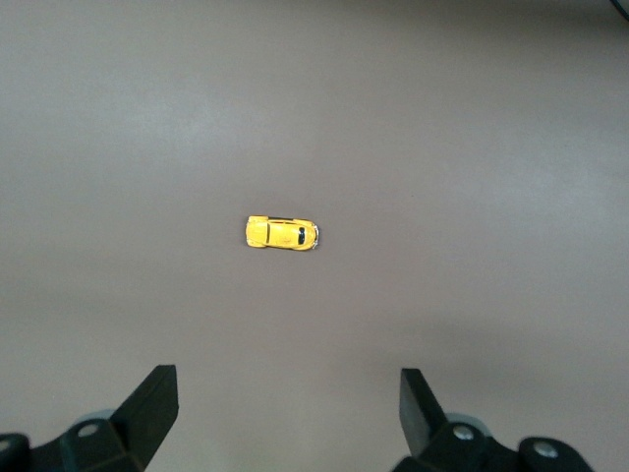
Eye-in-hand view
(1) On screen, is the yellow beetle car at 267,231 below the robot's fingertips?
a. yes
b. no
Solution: b
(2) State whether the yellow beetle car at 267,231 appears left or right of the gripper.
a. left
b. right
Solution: a
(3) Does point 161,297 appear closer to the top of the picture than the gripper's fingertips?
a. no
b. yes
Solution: b
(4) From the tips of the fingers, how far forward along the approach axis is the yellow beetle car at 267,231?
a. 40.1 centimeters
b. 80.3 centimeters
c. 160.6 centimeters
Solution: a
